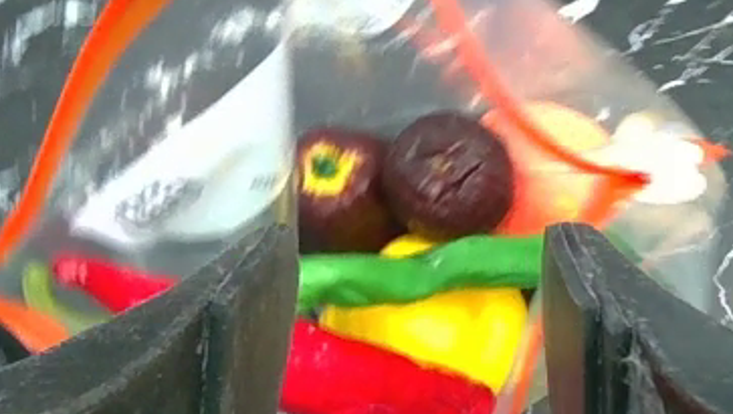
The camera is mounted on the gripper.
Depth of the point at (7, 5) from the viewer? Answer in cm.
The point at (7, 5) has a depth from the camera of 54.8 centimetres.

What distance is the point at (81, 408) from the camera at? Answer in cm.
The scene depth at the point at (81, 408) is 7.3 centimetres.

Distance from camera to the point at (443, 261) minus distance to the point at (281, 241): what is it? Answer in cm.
Behind the point at (281, 241), at a greater camera distance, sits the point at (443, 261), by 16.3 centimetres.

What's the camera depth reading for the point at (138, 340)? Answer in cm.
The range from the camera to the point at (138, 340) is 9.5 centimetres.

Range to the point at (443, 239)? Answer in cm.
The camera is separated from the point at (443, 239) by 31.6 centimetres.

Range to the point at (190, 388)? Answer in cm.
Relative to the camera, the point at (190, 388) sits at a depth of 9.6 centimetres.

